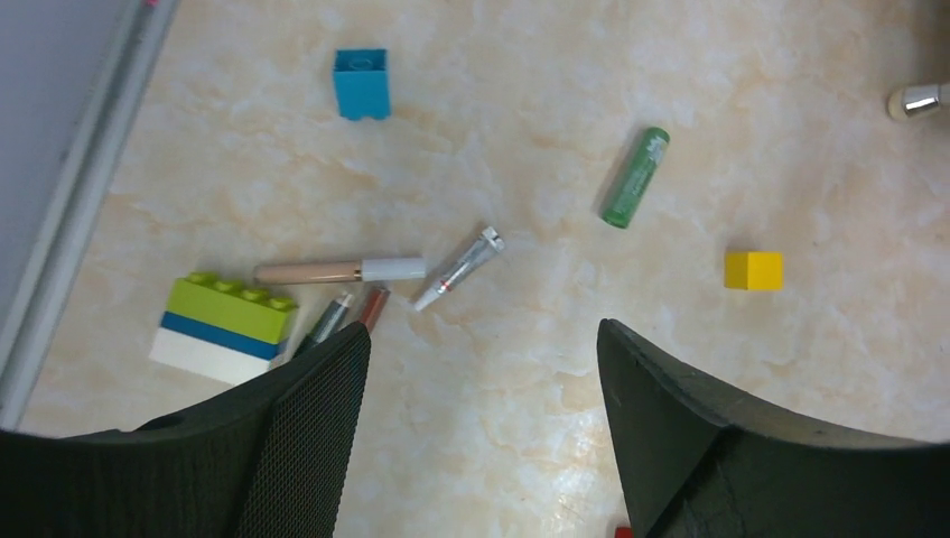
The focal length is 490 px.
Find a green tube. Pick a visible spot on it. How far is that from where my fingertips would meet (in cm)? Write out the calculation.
Where the fingertips would meet: at (482, 332), depth ≈ 14.9 cm
Green tube: at (631, 184), depth ≈ 31.5 cm
Forward = object depth - fingertip depth = 31.5 - 14.9 = 16.6 cm
Right of the fingertips ≈ 9.7 cm
Down from the fingertips ≈ -7.5 cm
Total distance = √(forward² + right² + down²) = √(16.6² + 9.7² + (-7.5)²) = 20.6 cm
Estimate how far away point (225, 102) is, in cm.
30.0
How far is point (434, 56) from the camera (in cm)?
31.3
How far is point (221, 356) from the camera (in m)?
0.272
